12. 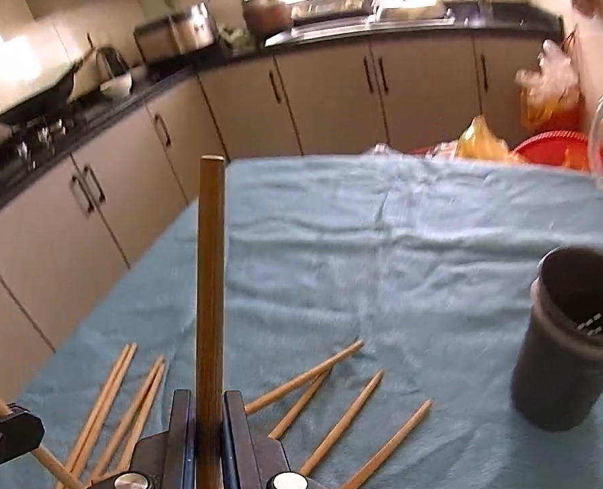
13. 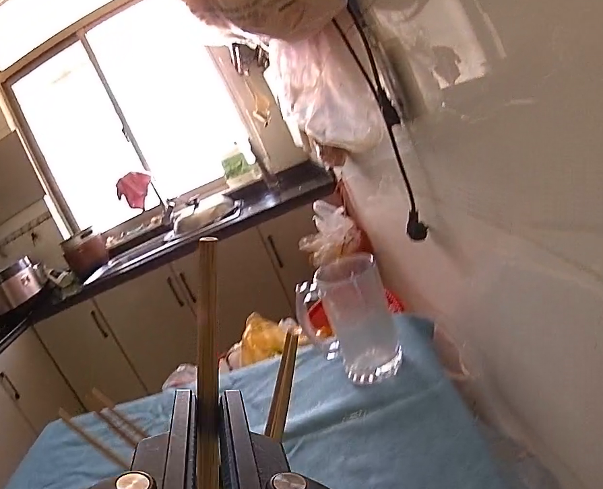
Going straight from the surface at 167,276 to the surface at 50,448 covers one hundred centimetres.
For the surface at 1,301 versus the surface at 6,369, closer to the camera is the surface at 6,369.
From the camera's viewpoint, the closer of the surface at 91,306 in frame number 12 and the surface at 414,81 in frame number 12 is the surface at 91,306 in frame number 12.
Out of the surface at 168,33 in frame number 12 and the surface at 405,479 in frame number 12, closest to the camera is the surface at 405,479 in frame number 12.
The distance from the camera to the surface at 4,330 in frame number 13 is one hundred forty-three centimetres.
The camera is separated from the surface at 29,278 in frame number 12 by ninety centimetres.
